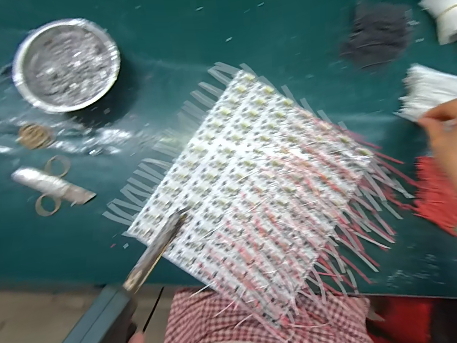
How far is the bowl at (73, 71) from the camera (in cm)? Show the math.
Edges: (12, 65), (120, 65)
True size ≈ 15.2 cm
Size in the image = 120 − 12 = 108 px
Focal length ≈ 220 px
Depth = focal length × true size / size in the image = 220 × 15.2 / 108 = 31.0 cm
